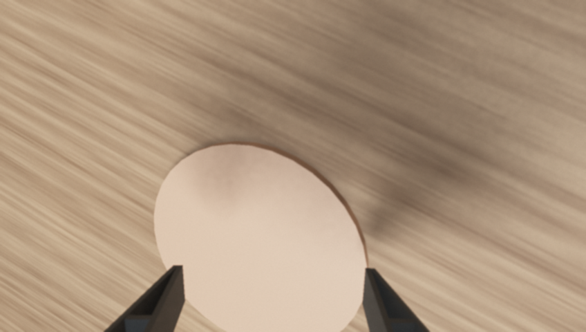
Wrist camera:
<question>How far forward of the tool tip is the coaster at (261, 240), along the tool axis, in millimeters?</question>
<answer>Something like 33 millimeters.</answer>
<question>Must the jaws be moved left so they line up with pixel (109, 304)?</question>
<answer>yes</answer>
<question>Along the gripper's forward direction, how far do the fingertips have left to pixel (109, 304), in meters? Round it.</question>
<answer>Around 0.07 meters forward.</answer>
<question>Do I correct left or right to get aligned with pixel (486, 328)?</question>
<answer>Right, I think.</answer>
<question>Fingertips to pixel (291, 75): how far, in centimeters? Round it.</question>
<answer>The gap is 7 centimeters.</answer>
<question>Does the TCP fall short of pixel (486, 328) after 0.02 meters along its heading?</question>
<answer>no</answer>
